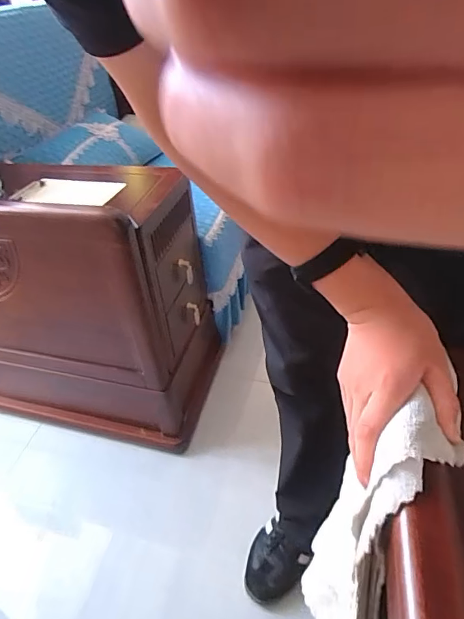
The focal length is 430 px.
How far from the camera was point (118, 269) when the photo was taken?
2.594 feet

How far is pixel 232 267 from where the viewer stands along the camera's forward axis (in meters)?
1.254

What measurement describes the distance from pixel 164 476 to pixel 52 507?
1.051 feet

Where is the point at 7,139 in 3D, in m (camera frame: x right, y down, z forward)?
(-0.639, -0.485, 1.167)

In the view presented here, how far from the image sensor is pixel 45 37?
1.298m

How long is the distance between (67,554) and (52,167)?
78.68 inches

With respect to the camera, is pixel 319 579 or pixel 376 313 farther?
pixel 319 579

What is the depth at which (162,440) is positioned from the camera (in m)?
1.149

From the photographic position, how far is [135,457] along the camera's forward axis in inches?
49.34

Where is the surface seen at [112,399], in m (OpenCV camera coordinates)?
(-0.339, 0.250, 1.239)

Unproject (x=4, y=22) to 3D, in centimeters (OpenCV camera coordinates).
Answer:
(-66.5, -84.0, 116.4)

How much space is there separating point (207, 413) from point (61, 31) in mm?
1332

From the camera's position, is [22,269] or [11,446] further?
[11,446]

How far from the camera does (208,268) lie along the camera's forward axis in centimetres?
115.3

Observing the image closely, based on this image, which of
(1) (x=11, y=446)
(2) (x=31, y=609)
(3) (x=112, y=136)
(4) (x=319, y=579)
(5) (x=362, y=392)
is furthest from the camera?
(2) (x=31, y=609)

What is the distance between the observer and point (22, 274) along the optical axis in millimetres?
885

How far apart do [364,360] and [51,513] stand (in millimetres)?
1160

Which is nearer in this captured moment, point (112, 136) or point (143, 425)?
point (143, 425)

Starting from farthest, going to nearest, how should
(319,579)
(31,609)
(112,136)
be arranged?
(31,609), (112,136), (319,579)

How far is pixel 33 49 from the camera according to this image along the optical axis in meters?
1.253

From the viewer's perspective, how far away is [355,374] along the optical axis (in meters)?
0.408

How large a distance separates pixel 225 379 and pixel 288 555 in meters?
0.536

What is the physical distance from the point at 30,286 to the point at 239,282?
625 millimetres
